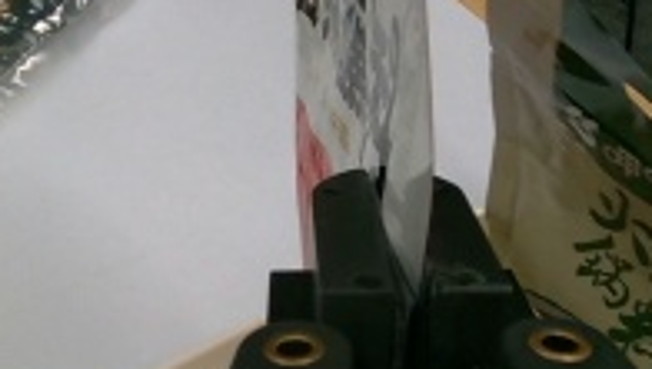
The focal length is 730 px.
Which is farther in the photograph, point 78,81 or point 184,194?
point 78,81

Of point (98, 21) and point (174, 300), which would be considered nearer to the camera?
point (174, 300)

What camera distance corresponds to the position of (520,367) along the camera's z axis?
68 mm

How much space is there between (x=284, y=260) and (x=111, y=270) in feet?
0.25

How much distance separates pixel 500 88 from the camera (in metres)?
0.22

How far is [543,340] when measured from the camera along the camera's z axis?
0.236ft

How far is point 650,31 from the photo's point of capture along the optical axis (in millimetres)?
1610

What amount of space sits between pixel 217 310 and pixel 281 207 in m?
0.06

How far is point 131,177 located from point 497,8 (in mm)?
217

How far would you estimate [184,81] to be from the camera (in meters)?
0.40

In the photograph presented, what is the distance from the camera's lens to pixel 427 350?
7.8 cm

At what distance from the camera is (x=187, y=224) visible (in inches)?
13.19

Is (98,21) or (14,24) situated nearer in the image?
(14,24)

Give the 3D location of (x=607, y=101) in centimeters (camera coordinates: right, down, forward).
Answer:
(6.5, -1.9, 16.9)

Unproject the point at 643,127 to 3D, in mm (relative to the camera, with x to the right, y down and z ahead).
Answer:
(71, -13, 162)

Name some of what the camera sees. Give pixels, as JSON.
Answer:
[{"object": "red packet", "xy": [364, 31]}]

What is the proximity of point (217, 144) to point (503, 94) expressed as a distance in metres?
0.19

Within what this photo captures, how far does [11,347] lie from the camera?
0.29 metres
